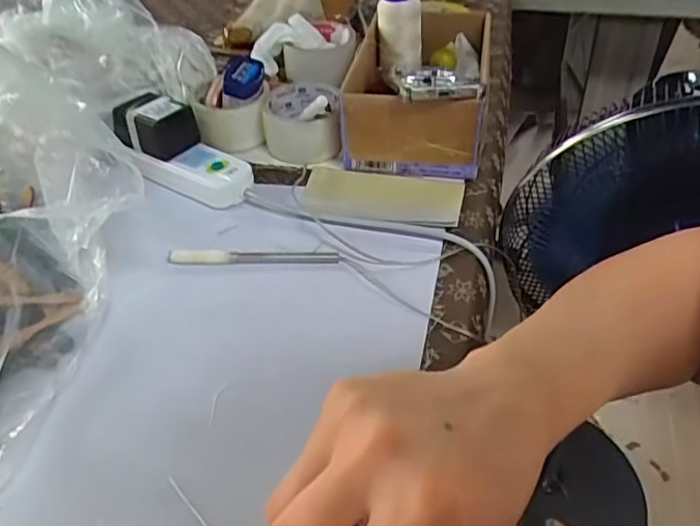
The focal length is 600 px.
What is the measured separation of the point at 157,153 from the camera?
1.962ft

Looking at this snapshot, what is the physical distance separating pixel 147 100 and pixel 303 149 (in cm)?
16.2

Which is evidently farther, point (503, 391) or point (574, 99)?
point (574, 99)

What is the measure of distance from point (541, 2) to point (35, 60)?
2.518ft

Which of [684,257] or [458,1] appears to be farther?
[458,1]

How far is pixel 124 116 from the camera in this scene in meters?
0.593

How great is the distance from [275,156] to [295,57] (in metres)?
0.164

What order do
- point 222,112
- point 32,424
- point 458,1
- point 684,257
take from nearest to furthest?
point 684,257
point 32,424
point 222,112
point 458,1

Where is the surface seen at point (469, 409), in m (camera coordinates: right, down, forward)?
(0.046, 0.056, 0.230)

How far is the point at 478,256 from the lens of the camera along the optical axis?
1.701 feet

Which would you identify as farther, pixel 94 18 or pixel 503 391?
pixel 94 18

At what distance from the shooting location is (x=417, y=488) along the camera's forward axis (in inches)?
7.59

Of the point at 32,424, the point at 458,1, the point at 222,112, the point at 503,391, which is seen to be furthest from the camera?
the point at 458,1

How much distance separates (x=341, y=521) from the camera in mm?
203

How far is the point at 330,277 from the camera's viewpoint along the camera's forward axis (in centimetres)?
50.5

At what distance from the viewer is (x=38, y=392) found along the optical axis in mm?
421

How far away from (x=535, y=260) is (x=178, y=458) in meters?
0.369

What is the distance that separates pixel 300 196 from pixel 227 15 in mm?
563

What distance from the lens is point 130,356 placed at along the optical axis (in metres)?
0.457

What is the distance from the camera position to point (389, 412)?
8.43 inches

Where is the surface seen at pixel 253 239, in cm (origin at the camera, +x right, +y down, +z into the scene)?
(-8.9, -2.2, 55.4)

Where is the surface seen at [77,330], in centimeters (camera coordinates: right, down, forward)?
(-20.8, 5.1, 46.0)

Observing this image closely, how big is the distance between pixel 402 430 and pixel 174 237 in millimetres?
401
